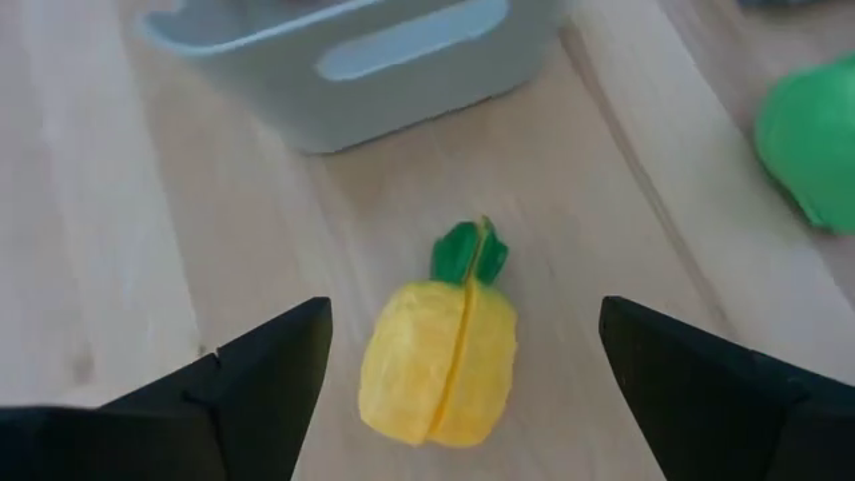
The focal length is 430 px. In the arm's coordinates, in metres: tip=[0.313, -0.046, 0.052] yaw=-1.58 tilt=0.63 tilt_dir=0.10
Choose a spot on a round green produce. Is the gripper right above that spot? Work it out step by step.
Round green produce: pixel (806, 120)
Spot straight below the gripper: (470, 329)
Error right in the image ≈ 0.114 m
Error up in the image ≈ 0.067 m
Image right, in the arm's axes = (cos(yaw), sin(yaw)) = (cos(-1.58), sin(-1.58)) = (-0.009, -1.000)
Image up, in the arm's axes = (-sin(yaw), cos(yaw)) = (1.000, -0.009)
Move = error right · image right + error up · image up = 0.114 · (-0.009, -1.000) + 0.067 · (1.000, -0.009) = (0.066, -0.115) m
Goal = tip + move = (0.313, -0.046) + (0.066, -0.115) = (0.379, -0.161) m
Length of the move = √(0.066² + (-0.115)²) = 0.133 m
Lined up (within 0.02 m)? 0.133 ≥ 0.02, so no
